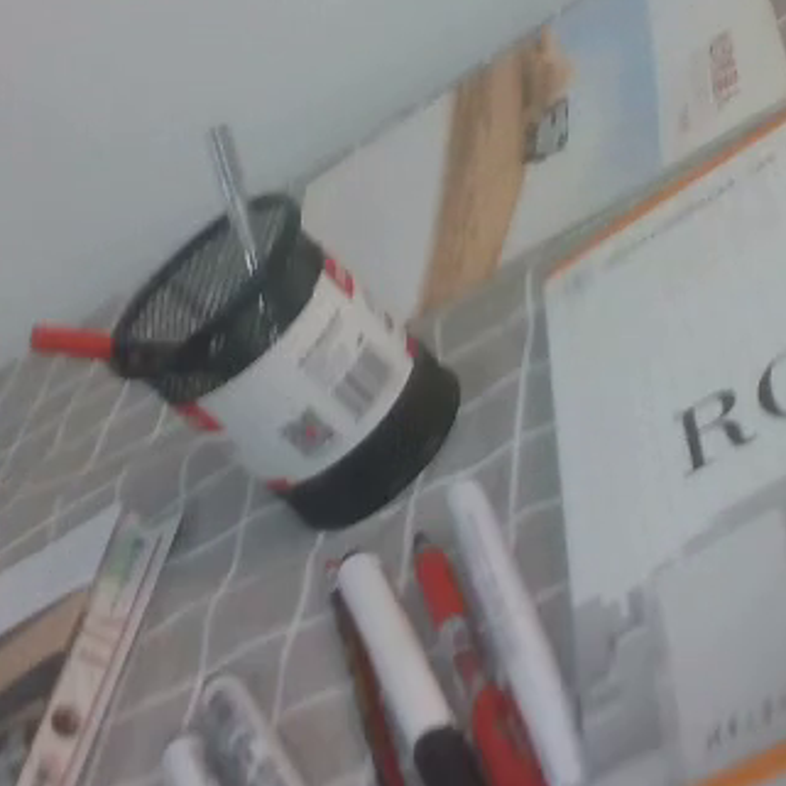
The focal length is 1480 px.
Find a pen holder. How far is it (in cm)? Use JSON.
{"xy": [277, 366], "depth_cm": 51.4}
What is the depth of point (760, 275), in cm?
46.1
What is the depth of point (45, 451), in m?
0.785
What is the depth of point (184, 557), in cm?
60.6
